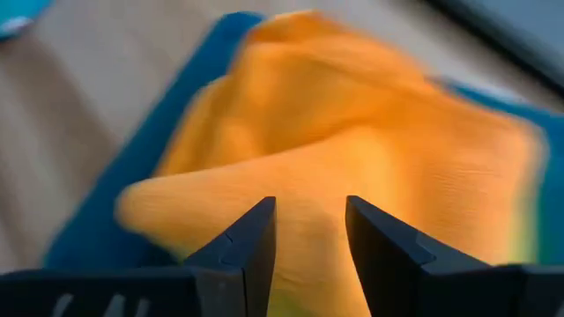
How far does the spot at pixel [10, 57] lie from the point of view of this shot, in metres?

approximately 0.248 m

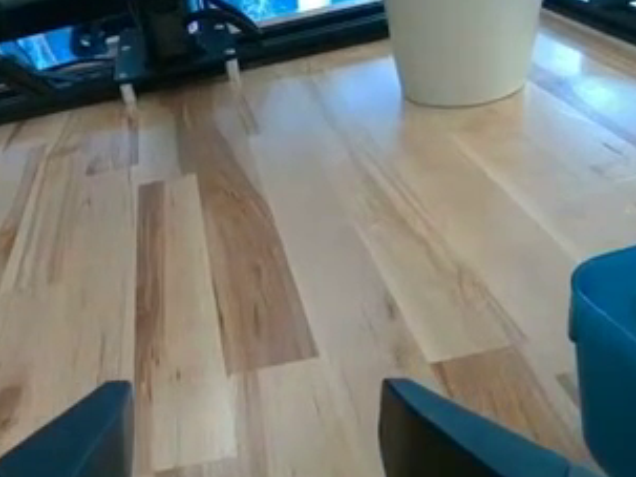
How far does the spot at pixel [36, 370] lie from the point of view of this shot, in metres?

approximately 0.325 m

